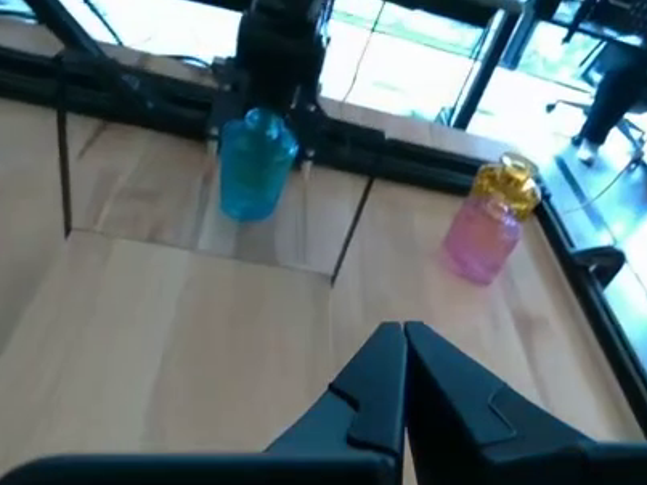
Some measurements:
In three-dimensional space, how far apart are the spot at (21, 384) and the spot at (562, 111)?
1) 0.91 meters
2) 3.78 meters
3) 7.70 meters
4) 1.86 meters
2) 3.78 meters
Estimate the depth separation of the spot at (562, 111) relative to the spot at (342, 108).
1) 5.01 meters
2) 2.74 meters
2) 2.74 meters
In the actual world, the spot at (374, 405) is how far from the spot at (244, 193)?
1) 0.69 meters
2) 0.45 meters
2) 0.45 meters
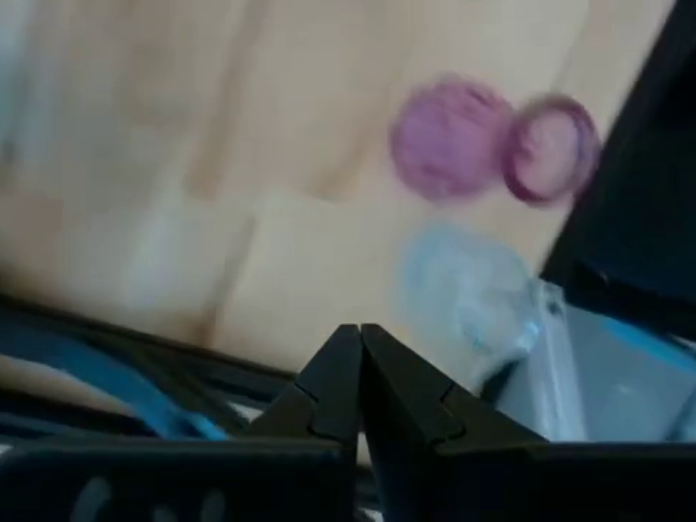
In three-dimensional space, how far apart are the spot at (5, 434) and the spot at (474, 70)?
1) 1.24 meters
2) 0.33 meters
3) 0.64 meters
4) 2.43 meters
2) 0.33 meters
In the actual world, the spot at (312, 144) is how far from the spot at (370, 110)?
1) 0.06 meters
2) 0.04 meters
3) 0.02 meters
2) 0.04 meters
